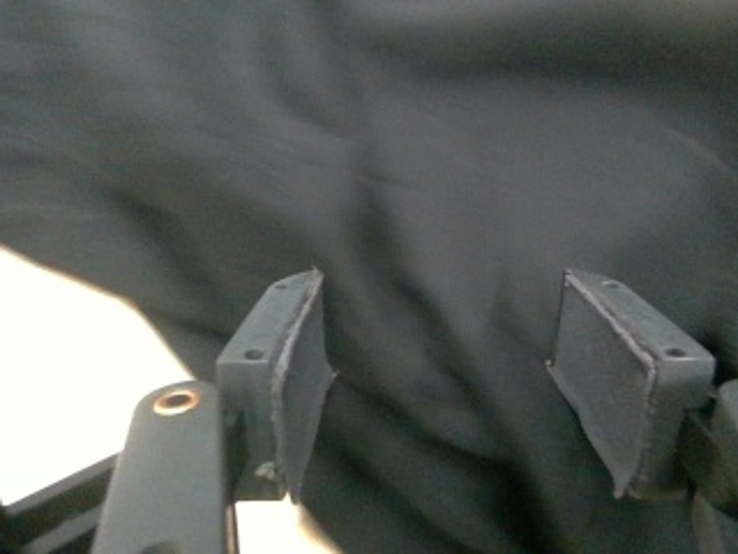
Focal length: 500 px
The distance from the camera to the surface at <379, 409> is 13.9 centimetres.
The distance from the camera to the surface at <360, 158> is 17.6 centimetres.
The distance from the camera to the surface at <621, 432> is 7.7 centimetres.
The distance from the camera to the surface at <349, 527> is 12.4 centimetres.
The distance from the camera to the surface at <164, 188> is 17.2 centimetres.
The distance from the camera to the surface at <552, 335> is 14.3 centimetres.
